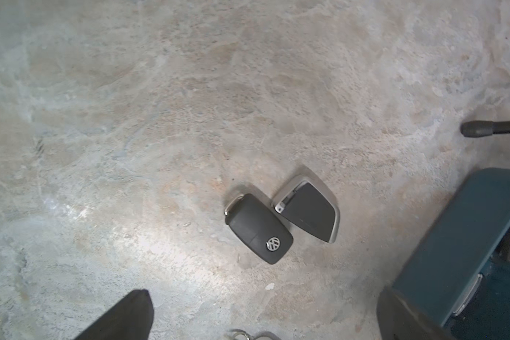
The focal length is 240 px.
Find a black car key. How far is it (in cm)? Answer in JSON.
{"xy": [252, 220], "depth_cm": 20.0}
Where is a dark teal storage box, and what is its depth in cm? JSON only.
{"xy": [493, 327], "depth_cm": 31.0}
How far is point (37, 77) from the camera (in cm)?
15.3
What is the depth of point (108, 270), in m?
0.186
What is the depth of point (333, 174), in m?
0.237
